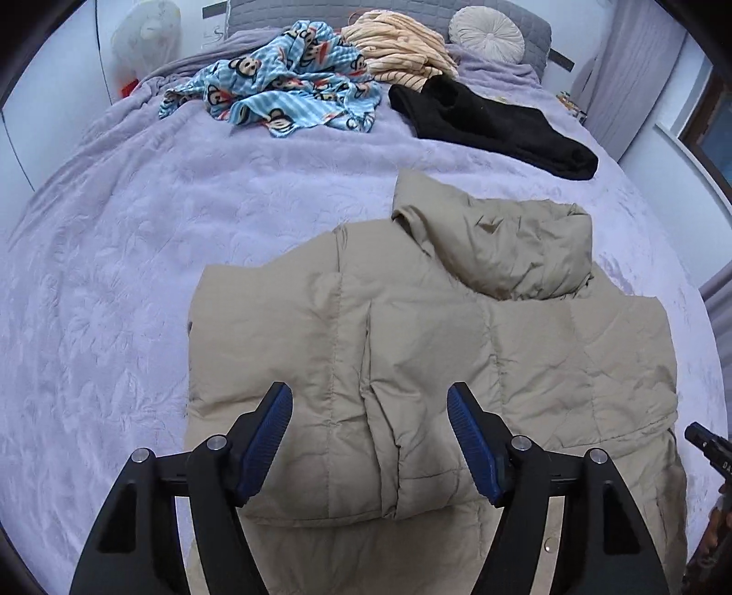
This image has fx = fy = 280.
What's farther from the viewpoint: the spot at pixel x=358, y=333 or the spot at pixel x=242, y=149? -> The spot at pixel x=242, y=149
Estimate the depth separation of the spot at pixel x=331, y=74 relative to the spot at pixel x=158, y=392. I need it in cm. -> ~26.3 centimeters
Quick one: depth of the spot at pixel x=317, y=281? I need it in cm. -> ~19.3 centimeters
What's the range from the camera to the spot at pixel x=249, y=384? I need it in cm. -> ~15.8 centimeters
